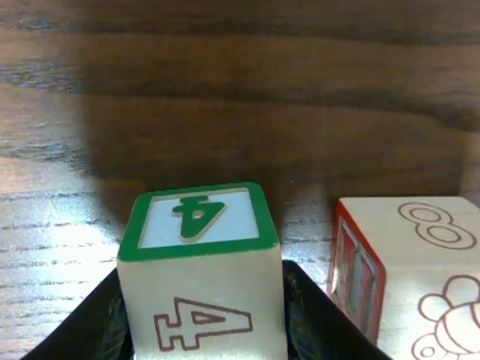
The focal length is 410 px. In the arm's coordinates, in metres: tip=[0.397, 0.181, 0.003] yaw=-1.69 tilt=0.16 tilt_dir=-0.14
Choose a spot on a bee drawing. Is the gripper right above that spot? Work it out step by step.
Bee drawing: at (469, 325)
Spot straight below the gripper: (198, 297)
Offset right in the image ≈ 0.051 m
Offset up in the image ≈ 0.007 m (measured in the arm's xy plane; from this camera angle, the point appears below the landing spot)
Image right, in the arm's axes = (cos(yaw), sin(yaw)) = (cos(-1.69), sin(-1.69)) = (-0.119, -0.993)
Image up, in the arm's axes = (-sin(yaw), cos(yaw)) = (0.993, -0.119)
Move = offset right × image right + offset up × image up = 0.051 × (-0.119, -0.993) + 0.007 × (0.993, -0.119) = (0.001, -0.051) m
New position = tip + move = (0.397, 0.181) + (0.001, -0.051) = (0.398, 0.130) m
Distance to move = √(0.001² + (-0.051)²) = 0.051 m
Lined up (within 0.02 m)? 0.051 ≥ 0.02, so no
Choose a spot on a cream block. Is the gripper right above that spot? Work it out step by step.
Cream block: at (201, 275)
Spot straight below the gripper: (198, 297)
Offset right in the image ≈ 0.001 m
Offset up in the image ≈ 0.017 m
Image right, in the arm's axes = (cos(yaw), sin(yaw)) = (cos(-1.69), sin(-1.69)) = (-0.119, -0.993)
Image up, in the arm's axes = (-sin(yaw), cos(yaw)) = (0.993, -0.119)
Move = offset right × image right + offset up × image up = 0.001 × (-0.119, -0.993) + 0.017 × (0.993, -0.119) = (0.017, -0.003) m
New position = tip + move = (0.397, 0.181) + (0.017, -0.003) = (0.414, 0.178) m
Distance to move = √(0.017² + (-0.003)²) = 0.017 m
Lined up (within 0.02 m)? 0.017 < 0.02, so yes
